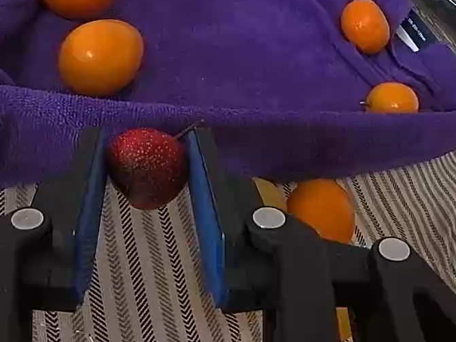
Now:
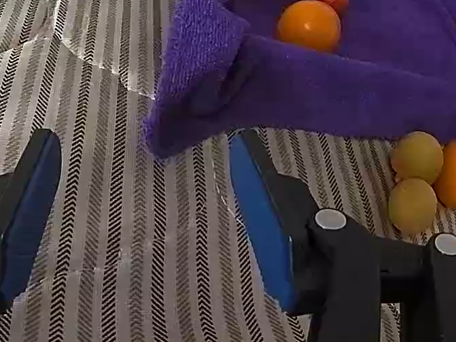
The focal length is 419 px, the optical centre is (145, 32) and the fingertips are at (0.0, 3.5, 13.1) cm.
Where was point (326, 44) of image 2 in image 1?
[116, 77]
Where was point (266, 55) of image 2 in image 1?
[9, 110]
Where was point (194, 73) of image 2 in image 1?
out of view
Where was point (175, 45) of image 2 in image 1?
out of view
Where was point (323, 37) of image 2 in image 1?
[114, 66]
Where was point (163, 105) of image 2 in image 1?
out of view
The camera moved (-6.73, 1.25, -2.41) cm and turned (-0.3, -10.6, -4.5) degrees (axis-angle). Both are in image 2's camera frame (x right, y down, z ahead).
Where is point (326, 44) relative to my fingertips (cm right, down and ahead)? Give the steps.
Same point in image 1: (116, 77)
Lens distortion: too large to triangulate
Depth ≈ 19.0 cm
Right of the camera ≈ 8.8 cm
Down from the camera ≈ 0.6 cm
Offset = (right, down, depth) − fingertips = (8.8, 0.6, 19.0) − (0.0, 3.5, 13.1) = (8.8, -2.9, 5.9) cm
Between the fingers? no
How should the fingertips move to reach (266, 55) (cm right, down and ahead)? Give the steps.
Same point in image 1: (9, 110)
Lens distortion: small
Corrected for the turn = (9, 110) rotated by (0.3, 10.6, 4.5) degrees = (85, 97)
Parallax in x = 85 − 266 = -181 px
Pixels from centre = 85 − 145 = -60 px
Depth = (focal length × move right − pixels from centre × move ahead) / parallax = (419 × (-6.73) − (-60) × (-2.41)) / (-181) = (-2819.87 − 144.6) / (-181) = -2964.47 / (-181) = 16.4 cm
Right of the camera ≈ 4.9 cm
Down from the camera ≈ 0.9 cm
Offset = (right, down, depth) − fingertips = (4.9, 0.9, 16.4) − (0.0, 3.5, 13.1) = (4.9, -2.6, 3.3) cm
Between the fingers? no
